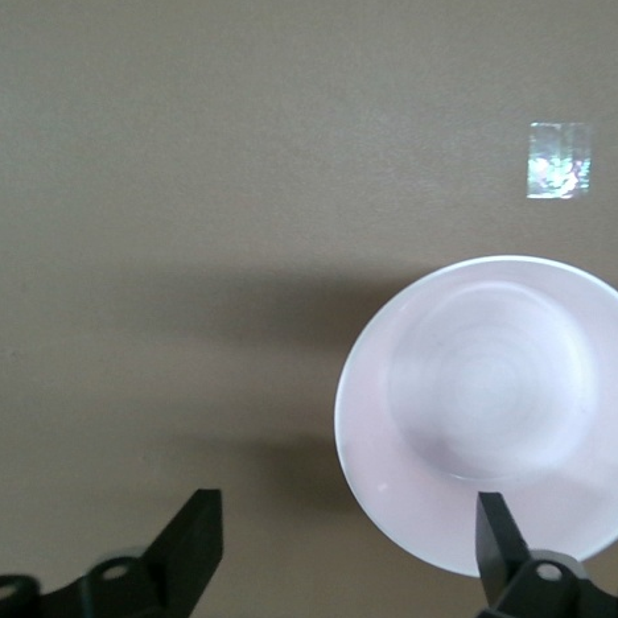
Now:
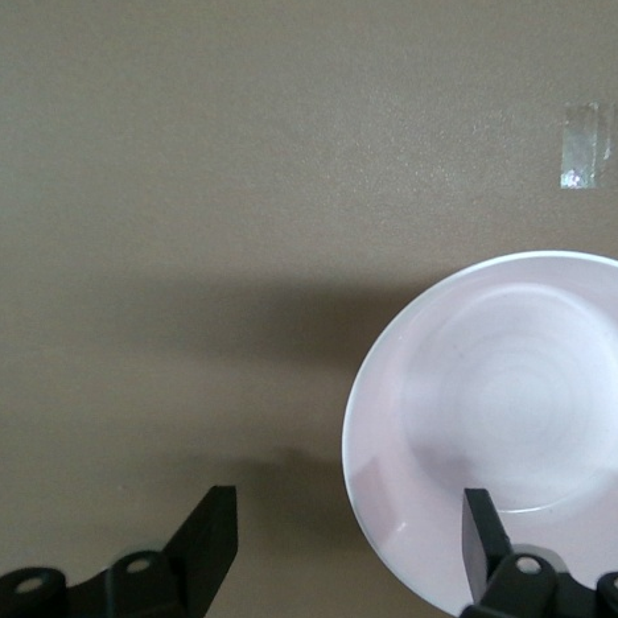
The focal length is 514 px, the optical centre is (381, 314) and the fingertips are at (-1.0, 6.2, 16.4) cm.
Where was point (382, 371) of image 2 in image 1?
[369, 357]
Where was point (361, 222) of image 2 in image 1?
[352, 226]
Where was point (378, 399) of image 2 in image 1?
[366, 382]
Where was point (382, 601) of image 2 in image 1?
[371, 555]
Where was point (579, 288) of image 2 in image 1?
[543, 287]
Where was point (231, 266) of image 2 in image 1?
[238, 263]
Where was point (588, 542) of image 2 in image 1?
[547, 506]
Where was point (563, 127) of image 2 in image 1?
[530, 144]
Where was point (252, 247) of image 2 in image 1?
[257, 247]
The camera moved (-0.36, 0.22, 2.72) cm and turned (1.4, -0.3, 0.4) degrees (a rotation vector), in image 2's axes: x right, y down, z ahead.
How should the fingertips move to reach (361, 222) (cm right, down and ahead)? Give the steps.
In image 1: (352, 226)
Lens distortion: small
Corrected for the turn = (352, 226) rotated by (-1.4, 0.3, -0.4) degrees = (354, 239)
Disparity in y = 239 - 222 = 17 px
Pixels from centre = 239 - 314 = -75 px
Depth = (focal length × move down - pixels from centre × move ahead) / disparity = (514 × 0.22 - (-75) × 2.72) / 17 = (113.08 - (-204)) / 17 = 317.08 / 17 = 18.7 cm
Right of the camera = (x - centre x) × depth / focal length = (361 - 381) × 18.7 / 514 = -0.7 cm
Down from the camera = (y - centre y) × depth / focal length = (222 - 314) × 18.7 / 514 = -3.3 cm
From the fingertips = (right, down, depth) - fingertips = (-0.7, -3.3, 18.7) - (-1.0, 6.2, 16.4) = (0.3, -9.5, 2.3) cm
If I closed now, would that point be between the fingertips? no
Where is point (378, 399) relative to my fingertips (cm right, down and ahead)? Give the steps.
In image 1: (366, 382)
Lens distortion: small
Corrected for the turn = (366, 382) rotated by (-1.4, 0.3, -0.4) degrees = (369, 395)
Disparity in x = 369 - 378 = -9 px, too small to triangulate
Depth ≈ 18.3 cm
Right of the camera = (x - centre x) × depth / focal length = (378 - 381) × 18.3 / 514 = -0.1 cm
Down from the camera = (y - centre y) × depth / focal length = (399 - 314) × 18.3 / 514 = 3.0 cm
From the fingertips = (right, down, depth) - fingertips = (-0.1, 3.0, 18.3) - (-1.0, 6.2, 16.4) = (0.9, -3.2, 1.9) cm
If I closed now, would that point be between the fingertips? no
